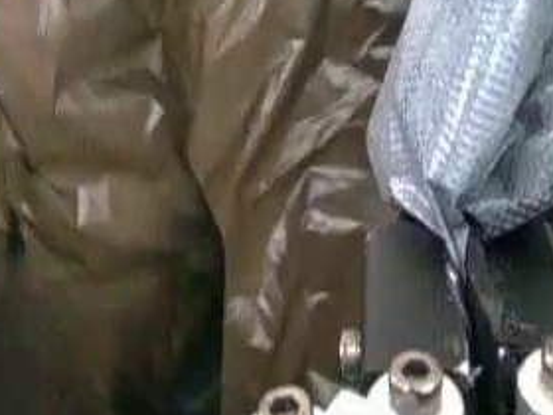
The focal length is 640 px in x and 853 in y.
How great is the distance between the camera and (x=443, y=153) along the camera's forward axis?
10.6cm

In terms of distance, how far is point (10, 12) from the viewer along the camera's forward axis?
210mm

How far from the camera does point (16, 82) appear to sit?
212mm

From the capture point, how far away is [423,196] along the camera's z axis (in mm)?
108
